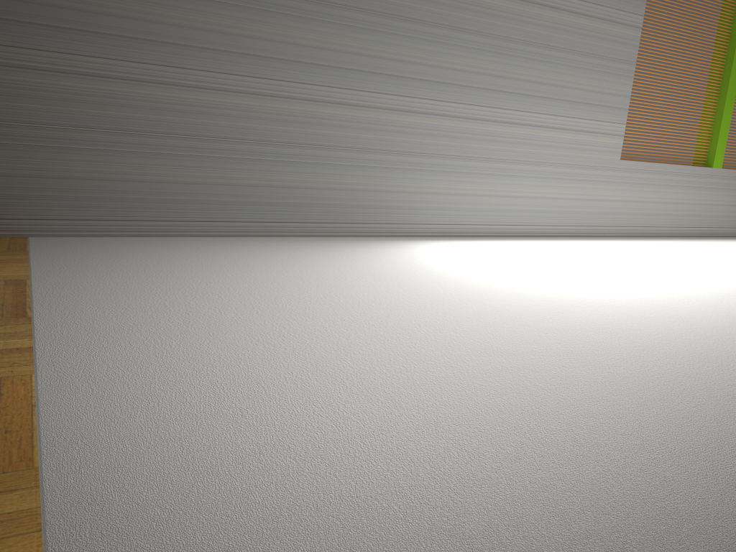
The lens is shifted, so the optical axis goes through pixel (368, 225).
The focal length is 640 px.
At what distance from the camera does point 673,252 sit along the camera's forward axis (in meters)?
4.99

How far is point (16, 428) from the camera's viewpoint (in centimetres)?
148

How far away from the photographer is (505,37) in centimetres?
454

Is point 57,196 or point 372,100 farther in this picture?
point 372,100

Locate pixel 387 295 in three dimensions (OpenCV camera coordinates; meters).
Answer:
(0.09, 0.32, 2.94)

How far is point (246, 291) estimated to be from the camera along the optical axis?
109 inches

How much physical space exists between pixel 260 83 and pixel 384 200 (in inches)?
45.5

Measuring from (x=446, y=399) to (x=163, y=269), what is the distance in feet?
5.44

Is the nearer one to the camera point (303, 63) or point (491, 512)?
point (491, 512)

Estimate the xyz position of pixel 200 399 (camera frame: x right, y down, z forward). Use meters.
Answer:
(-0.45, 0.47, 1.72)

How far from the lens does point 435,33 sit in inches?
168

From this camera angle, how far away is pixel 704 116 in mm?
6024

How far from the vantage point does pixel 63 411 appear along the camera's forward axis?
5.18 feet

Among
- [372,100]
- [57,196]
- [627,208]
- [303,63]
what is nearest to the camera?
[57,196]

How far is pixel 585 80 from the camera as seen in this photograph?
4.98 meters

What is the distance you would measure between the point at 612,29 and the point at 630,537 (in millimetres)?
4518

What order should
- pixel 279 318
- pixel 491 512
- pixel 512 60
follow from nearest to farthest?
pixel 491 512 → pixel 279 318 → pixel 512 60

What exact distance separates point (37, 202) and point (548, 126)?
3548 millimetres

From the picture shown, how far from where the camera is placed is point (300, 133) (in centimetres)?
394

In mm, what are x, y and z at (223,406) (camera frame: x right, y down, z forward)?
(-384, 483, 1692)

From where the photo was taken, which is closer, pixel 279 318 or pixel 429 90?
pixel 279 318

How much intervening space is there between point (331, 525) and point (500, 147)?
3.81 m

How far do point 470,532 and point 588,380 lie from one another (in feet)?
3.37
